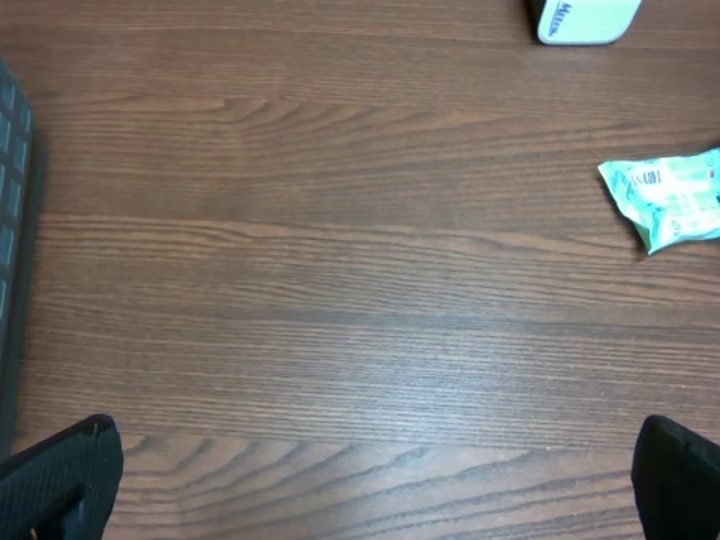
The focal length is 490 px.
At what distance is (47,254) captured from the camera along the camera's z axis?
37.1 centimetres

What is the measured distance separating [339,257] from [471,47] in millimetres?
258

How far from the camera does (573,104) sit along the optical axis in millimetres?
442

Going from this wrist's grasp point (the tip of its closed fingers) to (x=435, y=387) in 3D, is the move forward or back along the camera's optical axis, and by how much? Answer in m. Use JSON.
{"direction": "forward", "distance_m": 0.241}

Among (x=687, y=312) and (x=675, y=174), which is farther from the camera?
(x=675, y=174)

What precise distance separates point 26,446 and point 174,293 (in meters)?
0.134

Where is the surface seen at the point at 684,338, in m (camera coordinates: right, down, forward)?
(0.241, 0.051, 0.354)

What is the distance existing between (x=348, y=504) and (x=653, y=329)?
25.3cm

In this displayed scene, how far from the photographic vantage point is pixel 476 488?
0.311m

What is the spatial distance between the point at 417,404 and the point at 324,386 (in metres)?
0.065

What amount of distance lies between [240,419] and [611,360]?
26.4 centimetres

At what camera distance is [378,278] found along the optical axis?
0.368 metres

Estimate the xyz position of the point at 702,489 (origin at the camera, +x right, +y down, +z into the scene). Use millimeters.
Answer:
(50, 32, 69)

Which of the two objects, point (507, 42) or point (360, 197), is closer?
point (360, 197)

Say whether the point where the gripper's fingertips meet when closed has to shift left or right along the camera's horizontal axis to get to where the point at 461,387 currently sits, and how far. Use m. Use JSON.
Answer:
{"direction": "right", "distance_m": 0.070}

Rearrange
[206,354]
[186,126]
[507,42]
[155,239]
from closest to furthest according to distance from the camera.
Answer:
[206,354] → [155,239] → [186,126] → [507,42]

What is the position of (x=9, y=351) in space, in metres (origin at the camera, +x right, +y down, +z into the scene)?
(-0.235, 0.055, 0.328)

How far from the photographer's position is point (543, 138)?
1.395 ft

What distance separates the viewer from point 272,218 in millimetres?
388

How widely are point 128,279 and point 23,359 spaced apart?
3.39 inches

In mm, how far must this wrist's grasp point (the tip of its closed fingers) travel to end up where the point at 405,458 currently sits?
242

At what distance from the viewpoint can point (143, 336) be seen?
1.140ft

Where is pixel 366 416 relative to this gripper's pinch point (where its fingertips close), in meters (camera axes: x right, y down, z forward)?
(0.004, 0.065, 0.233)

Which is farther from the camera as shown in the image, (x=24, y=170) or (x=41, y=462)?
(x=24, y=170)

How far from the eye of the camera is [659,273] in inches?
14.75

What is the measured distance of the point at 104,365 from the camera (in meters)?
0.339

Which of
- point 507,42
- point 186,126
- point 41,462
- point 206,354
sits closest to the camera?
point 41,462
